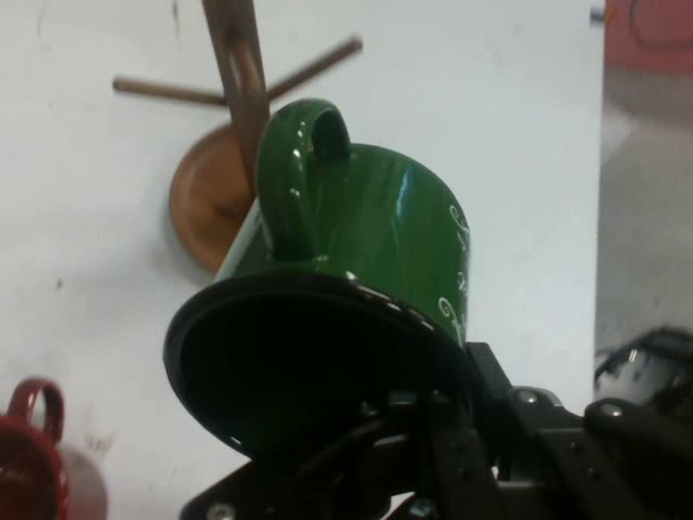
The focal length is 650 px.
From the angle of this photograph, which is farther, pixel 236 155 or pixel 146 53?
pixel 146 53

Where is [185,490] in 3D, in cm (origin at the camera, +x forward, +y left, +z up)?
(43.8, 10.7, -15.4)

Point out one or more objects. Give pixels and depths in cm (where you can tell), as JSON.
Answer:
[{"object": "green mug", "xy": [368, 260]}, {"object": "mug tree", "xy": [237, 117], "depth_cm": 38.6}, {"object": "red mug", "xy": [29, 460], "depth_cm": 43.2}]

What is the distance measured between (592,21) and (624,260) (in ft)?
2.150

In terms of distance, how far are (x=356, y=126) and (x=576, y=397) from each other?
0.904 ft

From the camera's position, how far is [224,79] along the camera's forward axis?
350 mm

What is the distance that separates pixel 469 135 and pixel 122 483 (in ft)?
1.232

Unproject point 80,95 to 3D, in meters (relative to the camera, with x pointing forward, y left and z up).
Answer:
(0.558, 0.225, 0.138)

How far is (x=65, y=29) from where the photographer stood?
0.585 meters

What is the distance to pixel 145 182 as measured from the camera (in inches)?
20.79

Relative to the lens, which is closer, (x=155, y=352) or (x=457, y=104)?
(x=155, y=352)

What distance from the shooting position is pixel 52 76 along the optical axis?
56.5cm

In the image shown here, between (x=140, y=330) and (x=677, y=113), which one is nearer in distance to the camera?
(x=140, y=330)

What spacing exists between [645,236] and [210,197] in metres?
0.929

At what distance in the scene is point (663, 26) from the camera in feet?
3.876

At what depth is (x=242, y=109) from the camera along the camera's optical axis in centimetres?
37.8

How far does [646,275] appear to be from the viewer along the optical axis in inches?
45.29

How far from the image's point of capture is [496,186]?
1.754 ft
